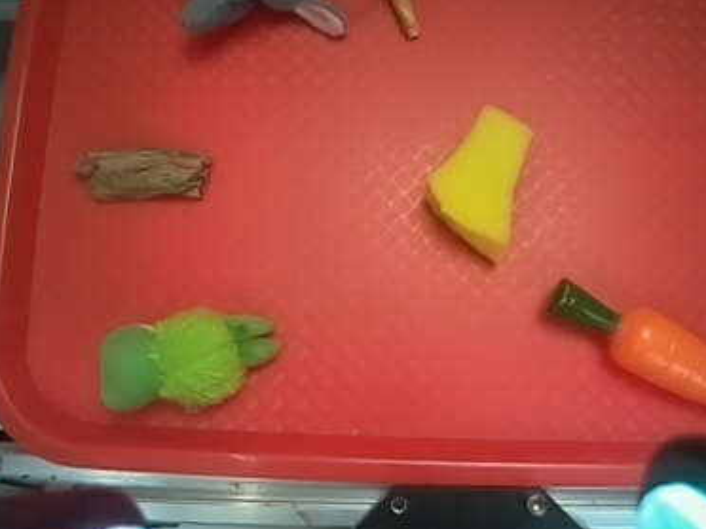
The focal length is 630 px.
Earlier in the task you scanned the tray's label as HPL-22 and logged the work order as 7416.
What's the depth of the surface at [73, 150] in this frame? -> 31.8 centimetres
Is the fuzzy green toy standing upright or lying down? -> Lying down
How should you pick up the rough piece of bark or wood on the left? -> Grip it gently across its narrow sides near the middle so it doesn't crumble.
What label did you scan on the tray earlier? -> HPL-22
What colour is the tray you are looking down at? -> The tray is red.
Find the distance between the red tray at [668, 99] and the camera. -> 29.7 centimetres
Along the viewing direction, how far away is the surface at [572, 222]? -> 29.3 centimetres
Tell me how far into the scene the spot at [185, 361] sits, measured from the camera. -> 27.0 centimetres
